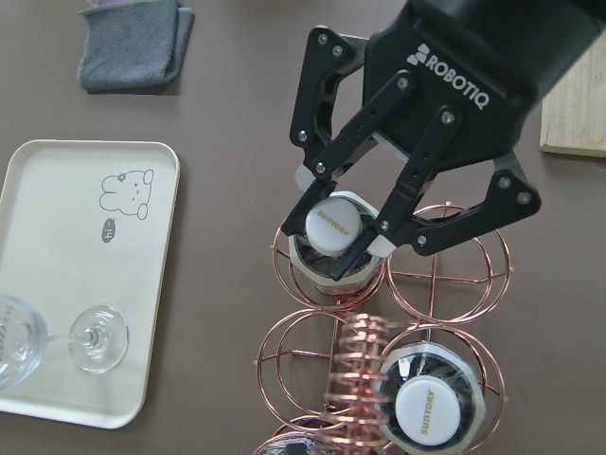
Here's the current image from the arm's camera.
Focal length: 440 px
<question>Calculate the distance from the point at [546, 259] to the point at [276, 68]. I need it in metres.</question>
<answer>approx. 0.346 metres</answer>
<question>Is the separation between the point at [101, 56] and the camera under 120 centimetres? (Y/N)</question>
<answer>Y</answer>
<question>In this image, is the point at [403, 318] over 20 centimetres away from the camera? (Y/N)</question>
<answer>Y</answer>
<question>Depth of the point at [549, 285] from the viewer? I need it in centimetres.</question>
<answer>approx. 40.6 centimetres</answer>
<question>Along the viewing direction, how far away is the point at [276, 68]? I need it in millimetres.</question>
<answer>approx. 504 millimetres</answer>
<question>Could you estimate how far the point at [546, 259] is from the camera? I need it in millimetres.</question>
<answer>approx. 411 millimetres</answer>
